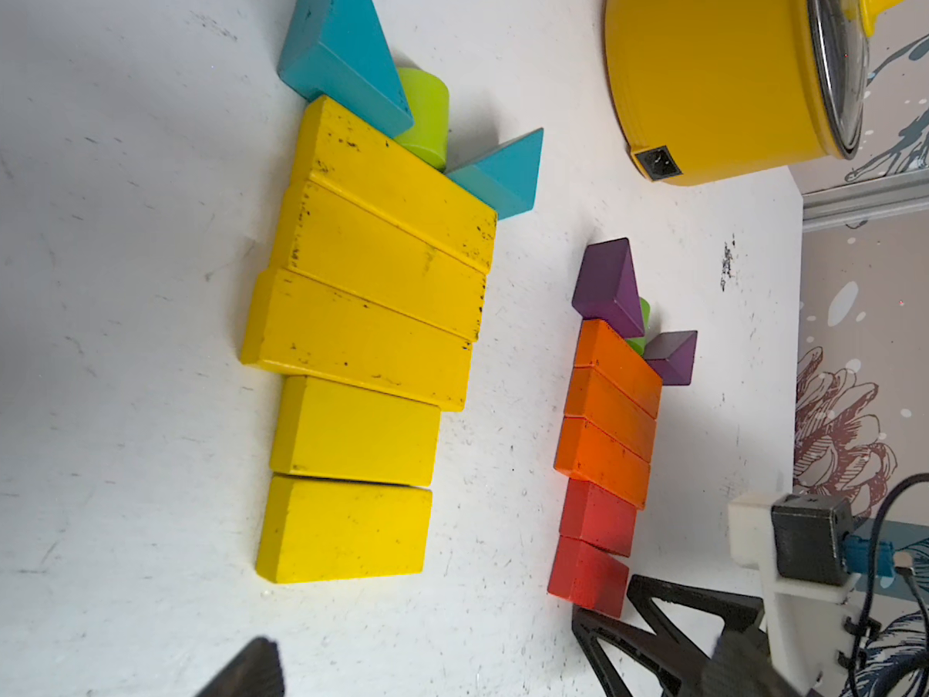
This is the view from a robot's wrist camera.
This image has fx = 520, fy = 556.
[request] Wrist camera view: which way, up or down, to aim the gripper at the green cylinder at x=426, y=138?
[reply] Up from the camera's view.
[request] What lateral offset do the fingertips have to make up to be aligned with the purple block at x=606, y=295, in centimeters? No need to be exact.
[reply] 7 centimeters to the right or so.
[request] Check whether the green cylinder at x=426, y=138 lies right of the TCP. Reply YES or NO.
[reply] NO
